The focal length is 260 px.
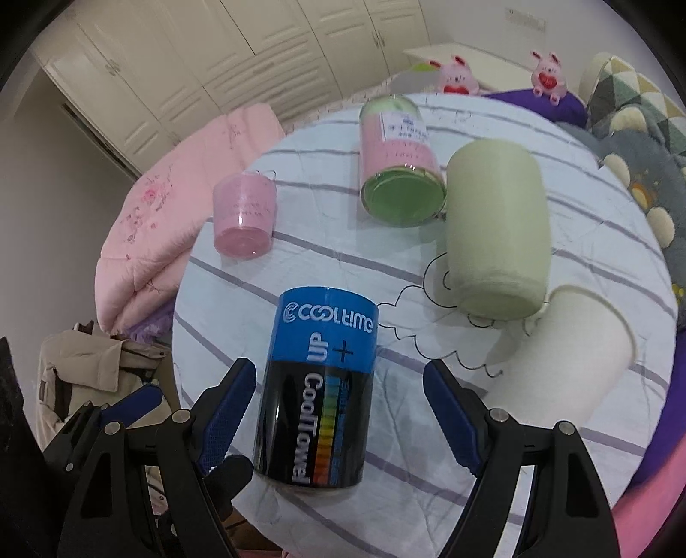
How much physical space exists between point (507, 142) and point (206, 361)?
0.305 metres

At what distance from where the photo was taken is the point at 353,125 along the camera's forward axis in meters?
0.304

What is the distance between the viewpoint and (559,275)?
0.493ft

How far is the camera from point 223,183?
235 mm

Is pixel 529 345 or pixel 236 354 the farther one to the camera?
pixel 236 354

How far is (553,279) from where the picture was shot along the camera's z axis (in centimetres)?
15.2

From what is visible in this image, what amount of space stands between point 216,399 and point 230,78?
1.914m

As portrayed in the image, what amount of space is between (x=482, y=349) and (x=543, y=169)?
203 mm

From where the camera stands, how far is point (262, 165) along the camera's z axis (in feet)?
1.086

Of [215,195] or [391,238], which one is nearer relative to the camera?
[391,238]

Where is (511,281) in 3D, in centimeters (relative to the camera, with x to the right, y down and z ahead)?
(8.8, -0.7, 11.4)

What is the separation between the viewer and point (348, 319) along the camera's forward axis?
0.139m

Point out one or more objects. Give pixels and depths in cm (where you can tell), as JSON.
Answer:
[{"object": "pink cup", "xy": [244, 214], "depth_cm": 21.9}, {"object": "pale green cup", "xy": [497, 231], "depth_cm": 12.2}, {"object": "round striped table", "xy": [300, 266], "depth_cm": 23.3}, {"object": "white cup", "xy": [566, 356]}, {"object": "pink-and-green tube", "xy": [398, 167], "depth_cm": 16.4}]

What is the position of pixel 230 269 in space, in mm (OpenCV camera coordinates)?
(-114, -27, 263)

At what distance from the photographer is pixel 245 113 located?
1.060m

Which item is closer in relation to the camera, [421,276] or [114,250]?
[421,276]

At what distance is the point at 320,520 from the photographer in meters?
0.134

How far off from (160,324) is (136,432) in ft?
3.502
